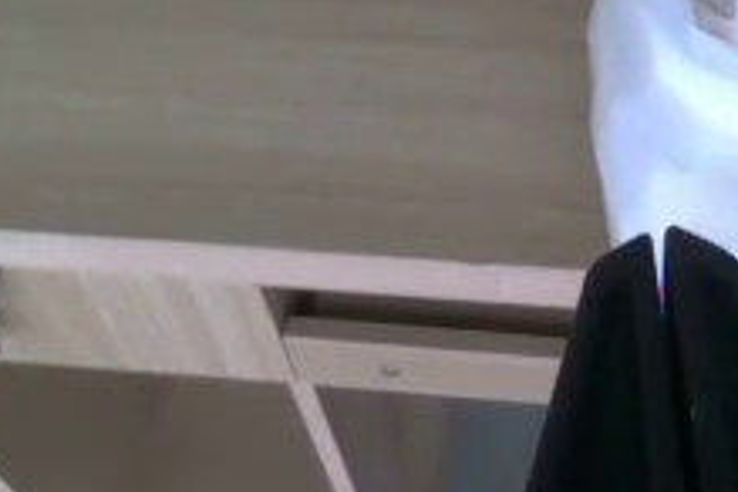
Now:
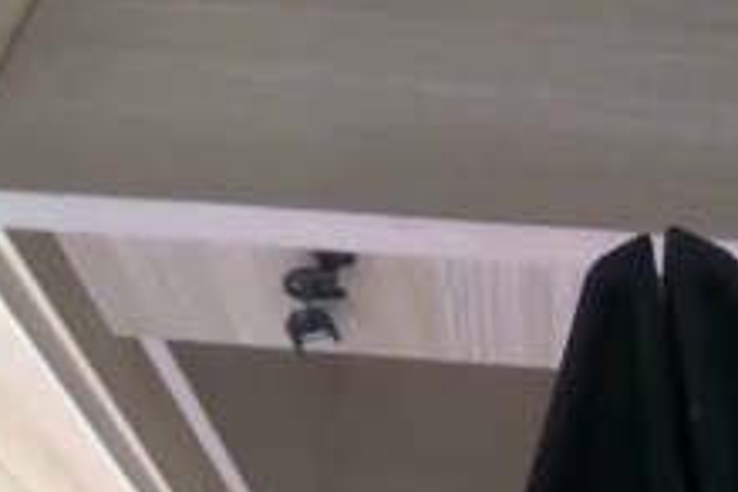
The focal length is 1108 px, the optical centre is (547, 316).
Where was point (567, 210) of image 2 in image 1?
[170, 222]
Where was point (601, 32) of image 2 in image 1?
[248, 42]
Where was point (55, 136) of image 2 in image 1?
out of view
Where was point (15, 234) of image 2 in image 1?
out of view
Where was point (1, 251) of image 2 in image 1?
out of view
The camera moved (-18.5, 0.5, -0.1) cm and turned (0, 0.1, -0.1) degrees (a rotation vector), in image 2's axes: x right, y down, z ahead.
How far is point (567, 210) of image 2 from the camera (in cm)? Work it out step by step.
In image 1: (170, 222)
Lens distortion: small
Without the rotation = (170, 222) rotated by (0, -0.1, 0.1) degrees = (168, 221)
Parallax in x = 168 − 567 = -399 px
Pixels from centre = 168 − 547 = -379 px
Depth = (focal length × move right − pixels from centre × move ahead) / parallax = (1108 × (-18.5) − (-379) × (-0.1)) / (-399) = (-20498 − 37.9) / (-399) = -20535.9 / (-399) = 51.5 cm
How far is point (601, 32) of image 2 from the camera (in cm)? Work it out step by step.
In image 1: (248, 42)
Lens distortion: small
Without the rotation = (248, 42) rotated by (0, -0.1, 0.1) degrees = (246, 41)
Parallax in x = 246 − 601 = -355 px
Pixels from centre = 246 − 547 = -301 px
Depth = (focal length × move right − pixels from centre × move ahead) / parallax = (1108 × (-18.5) − (-301) × (-0.1)) / (-355) = (-20498 − 30.1) / (-355) = -20528.1 / (-355) = 57.8 cm
